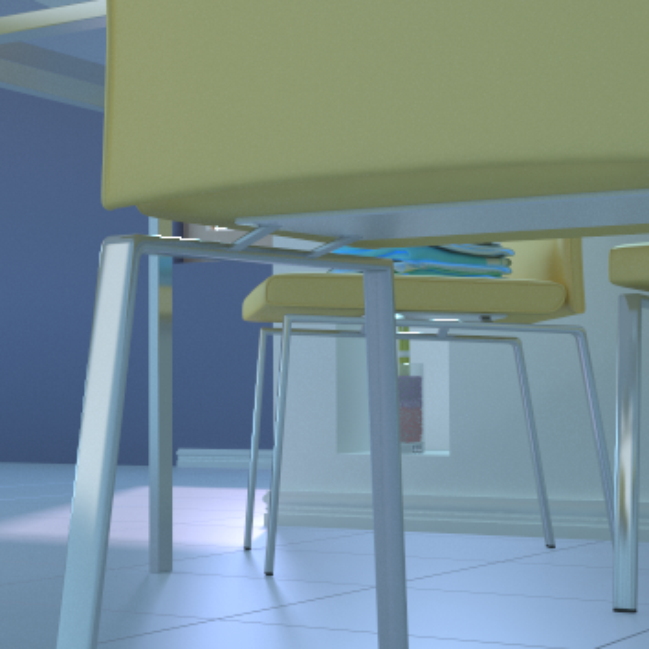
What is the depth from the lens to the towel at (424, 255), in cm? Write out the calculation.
Edges: (339, 249), (511, 258)
True span across the line of sight: about 23.7 cm
Span in the image = sqrt((511 - 339)^2 + (258 - 249)^2) = 172 px
Focal length: about 1630 px
Distance from the camera = focal length * true span / span in the image = 1630 * 23.7 / 172 = 224.6 cm
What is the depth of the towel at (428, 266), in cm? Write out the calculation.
Edges: (345, 255), (510, 268)
True span across the line of sight: about 22.7 cm
Span in the image = sqrt((510 - 345)^2 + (268 - 255)^2) = 166 px
Distance from the camera = focal length * true span / span in the image = 1630 * 22.7 / 166 = 222.9 cm
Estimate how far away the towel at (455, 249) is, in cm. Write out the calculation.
Edges: (332, 250), (511, 250)
True span across the line of sight: about 24.6 cm
Span in the image = 511 - 332 = 179 px
Distance from the camera = focal length * true span / span in the image = 1630 * 24.6 / 179 = 224.0 cm
